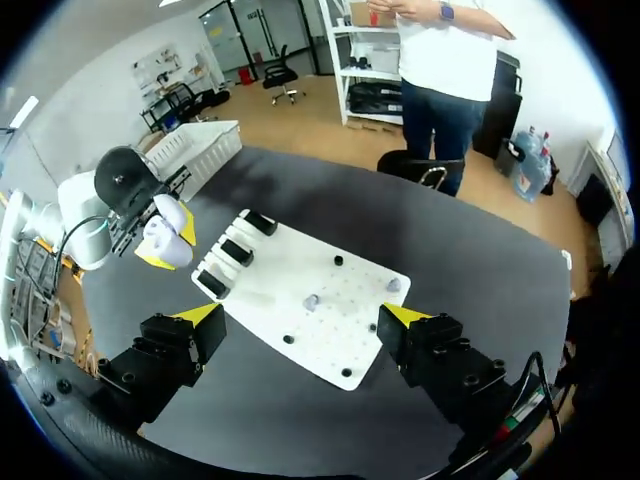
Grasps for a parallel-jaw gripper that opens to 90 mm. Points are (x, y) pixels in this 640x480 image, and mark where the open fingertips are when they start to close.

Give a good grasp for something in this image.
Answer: [[231, 267], [248, 245]]

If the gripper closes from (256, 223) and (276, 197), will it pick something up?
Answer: No

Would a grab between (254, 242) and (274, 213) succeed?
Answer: Yes

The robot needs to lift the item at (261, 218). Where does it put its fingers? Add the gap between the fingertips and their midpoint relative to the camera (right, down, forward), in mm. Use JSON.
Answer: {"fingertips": [[254, 236], [270, 216]], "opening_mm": 43, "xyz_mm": [-73, -11, 332]}

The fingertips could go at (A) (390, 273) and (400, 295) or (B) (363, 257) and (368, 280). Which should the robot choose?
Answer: A

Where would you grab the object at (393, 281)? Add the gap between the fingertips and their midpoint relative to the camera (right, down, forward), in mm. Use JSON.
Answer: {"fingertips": [[392, 273], [398, 296]], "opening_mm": 33, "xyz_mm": [108, 64, 244]}

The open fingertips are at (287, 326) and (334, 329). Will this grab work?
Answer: No

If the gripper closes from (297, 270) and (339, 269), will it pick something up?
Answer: No

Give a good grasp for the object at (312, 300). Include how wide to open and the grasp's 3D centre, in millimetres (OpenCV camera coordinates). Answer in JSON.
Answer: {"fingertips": [[298, 303], [326, 305]], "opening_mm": 34, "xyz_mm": [5, 87, 248]}

